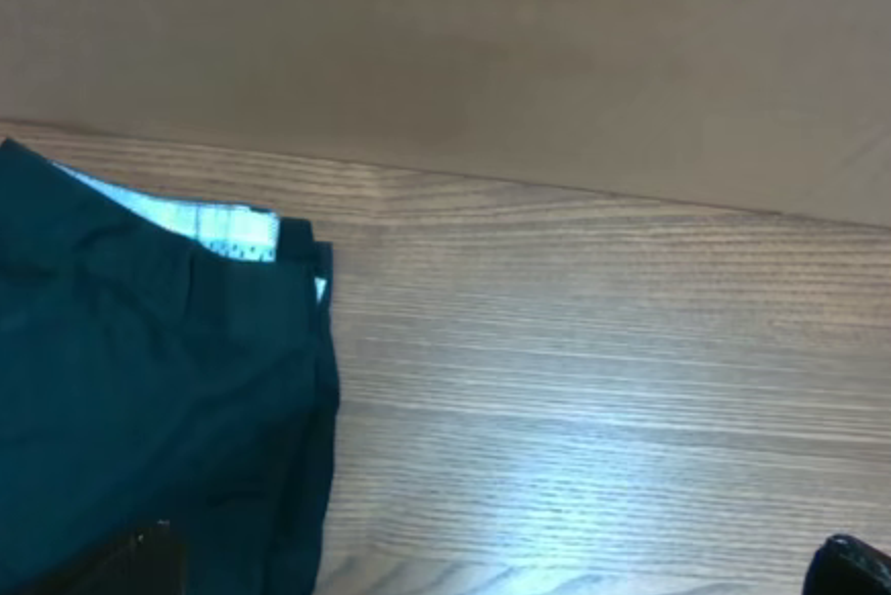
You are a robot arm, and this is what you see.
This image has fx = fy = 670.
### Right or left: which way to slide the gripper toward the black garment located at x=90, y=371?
left

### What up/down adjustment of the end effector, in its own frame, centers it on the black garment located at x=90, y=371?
10.7 cm down

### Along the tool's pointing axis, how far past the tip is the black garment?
roughly 23.7 cm

